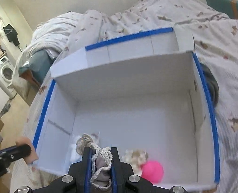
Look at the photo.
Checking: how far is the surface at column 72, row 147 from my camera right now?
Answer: Approximately 0.352 meters.
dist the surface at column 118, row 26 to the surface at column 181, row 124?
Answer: Approximately 1.008 meters.
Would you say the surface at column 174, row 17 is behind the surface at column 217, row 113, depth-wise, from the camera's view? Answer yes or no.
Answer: Yes.
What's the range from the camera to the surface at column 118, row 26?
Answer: Approximately 1.067 meters.
